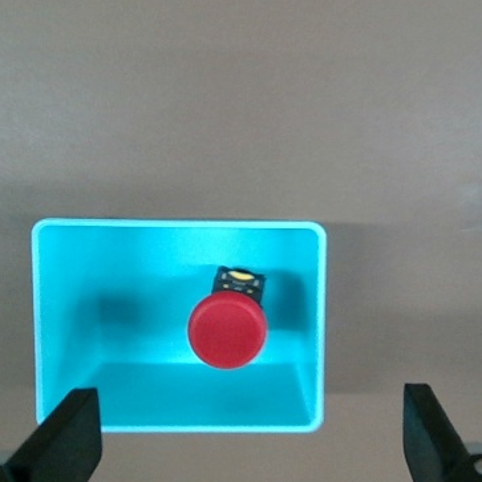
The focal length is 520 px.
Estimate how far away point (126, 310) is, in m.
0.321
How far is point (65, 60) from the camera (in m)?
0.309
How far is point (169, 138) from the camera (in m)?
0.315
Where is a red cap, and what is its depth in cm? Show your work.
Pixel: (226, 328)
Endpoints: (200, 356), (255, 301)
Size in pixels = sqrt((255 - 200)^2 + (356 - 301)^2) = 78 px
Actual size ≈ 3.7 cm
Distance from the camera = focal length * actual size / size in pixels = 520 * 3.7 / 78 = 24.7 cm
